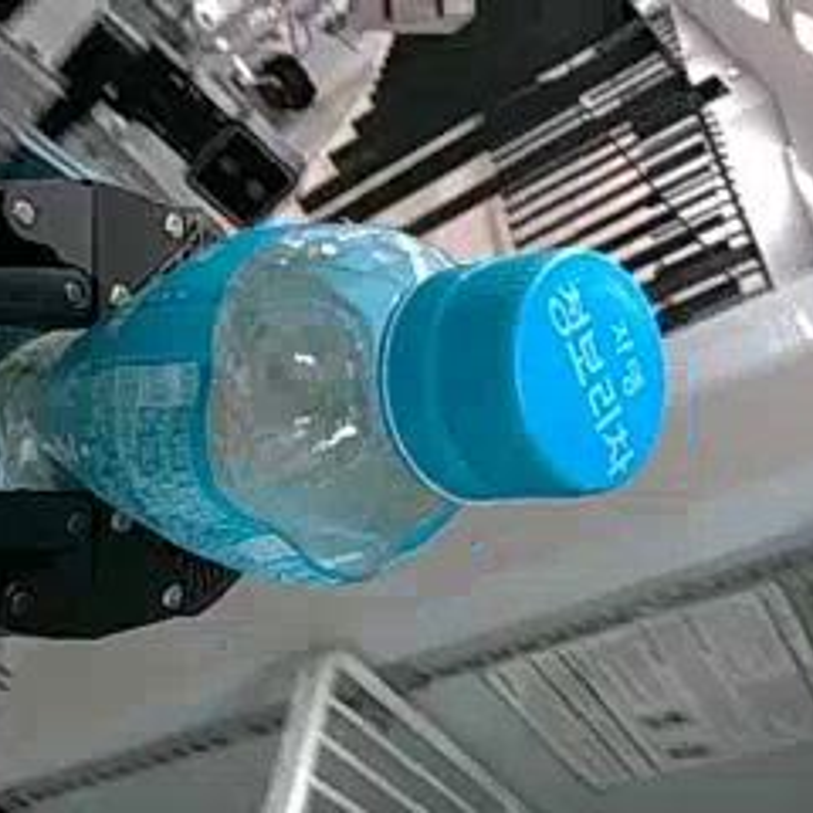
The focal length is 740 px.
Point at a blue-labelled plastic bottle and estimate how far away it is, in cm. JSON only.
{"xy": [337, 384], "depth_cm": 10.2}
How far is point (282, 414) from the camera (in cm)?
10.4
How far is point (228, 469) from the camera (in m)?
0.105
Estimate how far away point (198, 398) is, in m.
0.107
